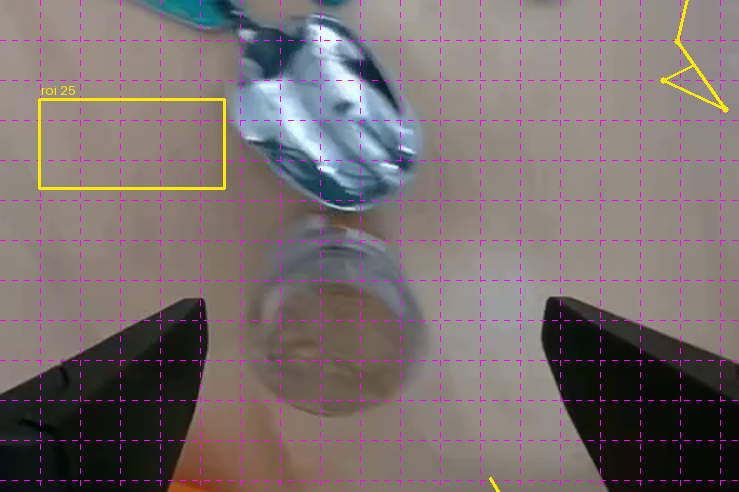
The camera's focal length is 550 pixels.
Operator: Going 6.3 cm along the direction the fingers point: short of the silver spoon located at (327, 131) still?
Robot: No.
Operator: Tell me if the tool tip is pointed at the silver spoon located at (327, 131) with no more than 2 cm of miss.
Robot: No.
